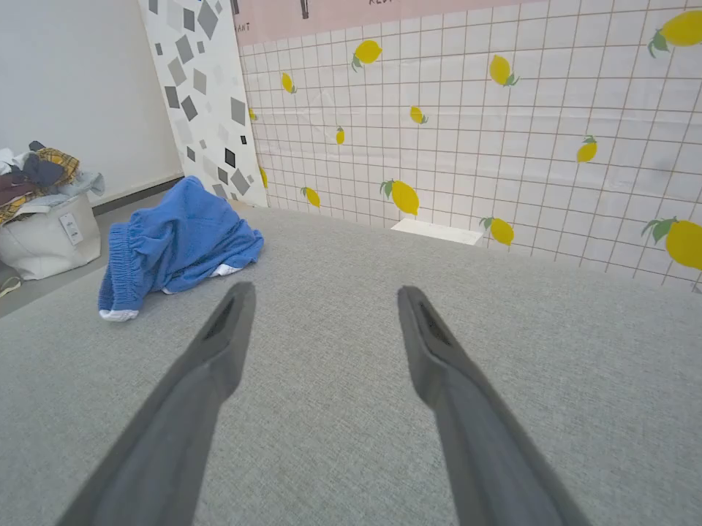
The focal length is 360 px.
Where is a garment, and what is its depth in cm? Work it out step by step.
Pixel: (172, 245)
Opposite edges: (105, 272), (236, 212)
Apparent size = √((236 - 105)² + (272 - 212)²) = 144 px
Actual size ≈ 13.7 cm
Depth = focal length × actual size / apparent size = 360 × 13.7 / 144 = 34.2 cm
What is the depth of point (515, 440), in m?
0.06
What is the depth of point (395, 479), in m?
0.19
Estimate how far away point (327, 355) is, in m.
0.27
